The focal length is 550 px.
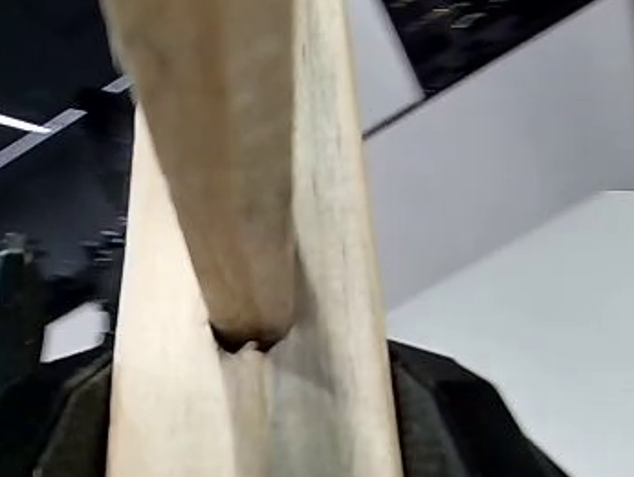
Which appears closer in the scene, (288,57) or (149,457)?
(288,57)

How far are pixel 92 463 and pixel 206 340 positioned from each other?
0.023 metres

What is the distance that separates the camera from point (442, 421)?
0.069m

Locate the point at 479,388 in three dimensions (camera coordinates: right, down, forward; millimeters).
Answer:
(22, 21, 77)

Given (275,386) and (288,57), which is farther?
(275,386)

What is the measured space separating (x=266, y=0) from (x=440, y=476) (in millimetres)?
54

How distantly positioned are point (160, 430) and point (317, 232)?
39 mm

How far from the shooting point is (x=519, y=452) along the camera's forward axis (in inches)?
2.52

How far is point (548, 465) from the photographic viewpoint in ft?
0.205

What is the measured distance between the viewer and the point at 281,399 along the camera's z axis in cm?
7.4

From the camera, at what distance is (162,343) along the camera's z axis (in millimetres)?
81

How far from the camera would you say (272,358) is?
0.077m

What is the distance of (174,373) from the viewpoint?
78 mm

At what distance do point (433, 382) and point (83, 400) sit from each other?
0.159ft

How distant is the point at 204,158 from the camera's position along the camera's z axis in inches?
2.11

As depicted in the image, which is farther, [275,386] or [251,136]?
[275,386]

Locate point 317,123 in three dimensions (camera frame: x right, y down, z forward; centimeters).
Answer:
(0.0, -2.0, 10.3)

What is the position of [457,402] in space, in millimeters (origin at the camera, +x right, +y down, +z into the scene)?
(18, 21, 72)

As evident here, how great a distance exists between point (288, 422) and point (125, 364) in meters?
0.027

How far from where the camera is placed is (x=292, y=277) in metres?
0.072
